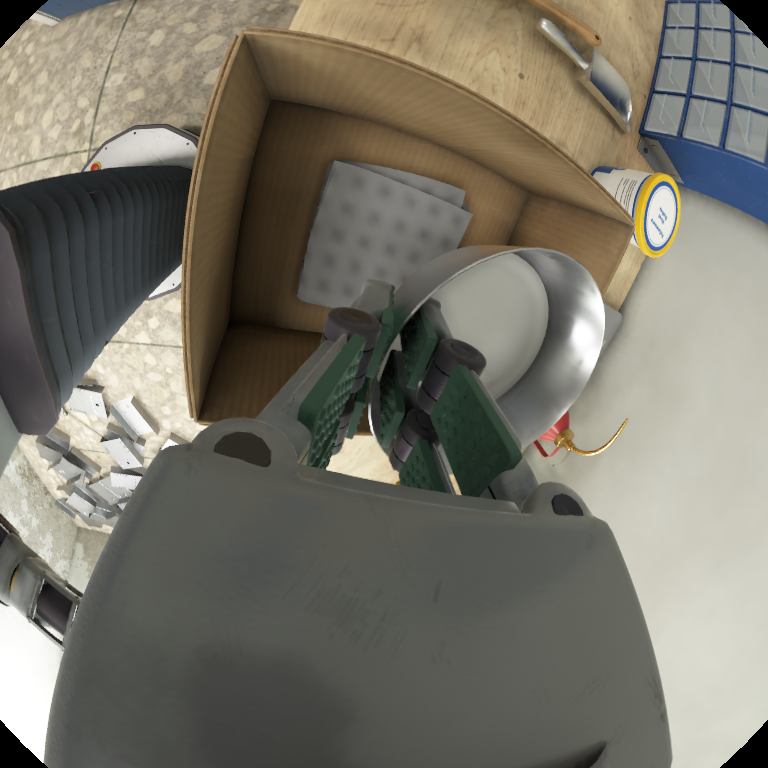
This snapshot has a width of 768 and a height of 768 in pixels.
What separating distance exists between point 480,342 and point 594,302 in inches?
2.81

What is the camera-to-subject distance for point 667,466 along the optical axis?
1.157 ft

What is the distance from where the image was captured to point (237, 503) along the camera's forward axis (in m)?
0.03

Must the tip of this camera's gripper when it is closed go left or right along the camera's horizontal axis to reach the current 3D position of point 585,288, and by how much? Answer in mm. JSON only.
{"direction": "right", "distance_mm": 99}

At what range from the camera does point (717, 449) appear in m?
0.27

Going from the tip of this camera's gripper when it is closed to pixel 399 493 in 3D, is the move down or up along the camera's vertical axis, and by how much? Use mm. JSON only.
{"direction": "down", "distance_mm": 29}

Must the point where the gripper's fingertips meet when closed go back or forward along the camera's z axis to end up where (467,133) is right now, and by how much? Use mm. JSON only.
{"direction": "forward", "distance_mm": 44}

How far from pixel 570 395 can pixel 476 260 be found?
0.12 meters

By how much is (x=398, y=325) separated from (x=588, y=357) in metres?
0.12

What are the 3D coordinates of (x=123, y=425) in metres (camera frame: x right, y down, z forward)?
(-1.480, 0.236, 1.295)

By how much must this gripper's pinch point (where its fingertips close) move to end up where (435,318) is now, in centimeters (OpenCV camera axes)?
(1.7, -1.1, -2.3)

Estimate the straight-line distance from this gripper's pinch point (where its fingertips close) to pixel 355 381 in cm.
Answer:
4.2

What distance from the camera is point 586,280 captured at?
0.12 metres

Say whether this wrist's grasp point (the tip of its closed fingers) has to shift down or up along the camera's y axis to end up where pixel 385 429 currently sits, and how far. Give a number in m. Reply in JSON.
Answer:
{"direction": "down", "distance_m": 0.030}

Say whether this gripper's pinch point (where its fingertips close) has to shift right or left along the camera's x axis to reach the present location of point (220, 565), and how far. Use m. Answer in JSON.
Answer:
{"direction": "left", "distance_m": 0.017}

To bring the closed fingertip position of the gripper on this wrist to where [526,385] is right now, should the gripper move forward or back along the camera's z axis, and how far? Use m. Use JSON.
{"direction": "forward", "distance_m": 0.067}

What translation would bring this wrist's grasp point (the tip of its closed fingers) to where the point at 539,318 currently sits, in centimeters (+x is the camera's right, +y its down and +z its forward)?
(9.7, -2.9, 4.5)

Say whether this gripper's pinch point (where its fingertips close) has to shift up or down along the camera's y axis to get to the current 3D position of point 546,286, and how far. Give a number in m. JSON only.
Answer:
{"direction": "up", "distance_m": 0.044}

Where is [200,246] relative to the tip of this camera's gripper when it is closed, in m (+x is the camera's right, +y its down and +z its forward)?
(-0.104, -0.065, 0.012)

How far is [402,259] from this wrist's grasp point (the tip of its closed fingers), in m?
0.22
